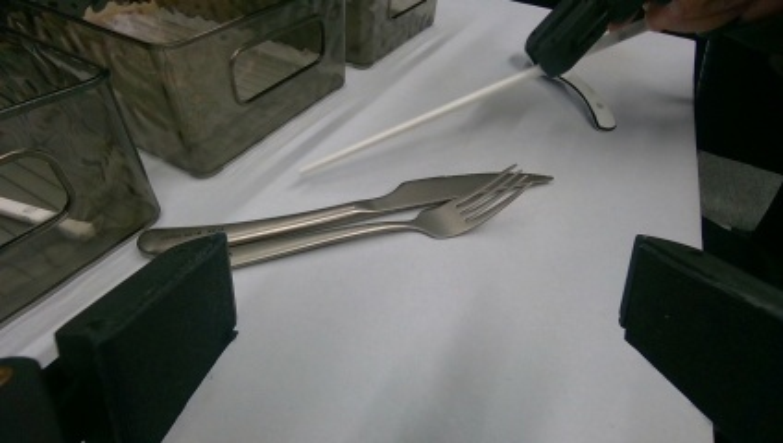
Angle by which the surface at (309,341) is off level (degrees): 0 deg
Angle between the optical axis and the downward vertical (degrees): 44 deg
